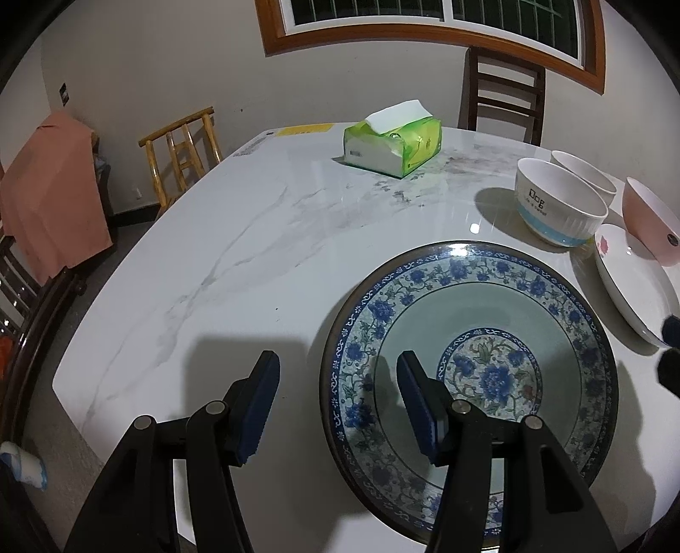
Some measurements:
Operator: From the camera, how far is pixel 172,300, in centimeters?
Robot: It's roughly 21.7 centimeters from the lens.
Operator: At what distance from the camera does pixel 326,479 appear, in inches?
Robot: Close to 4.6 inches.
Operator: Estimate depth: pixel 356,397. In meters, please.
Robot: Roughly 0.125 meters.
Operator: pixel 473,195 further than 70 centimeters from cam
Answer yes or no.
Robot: no
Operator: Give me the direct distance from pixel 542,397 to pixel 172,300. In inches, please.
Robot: They're about 12.2 inches apart.
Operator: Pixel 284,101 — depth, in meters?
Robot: The depth is 0.914 meters.
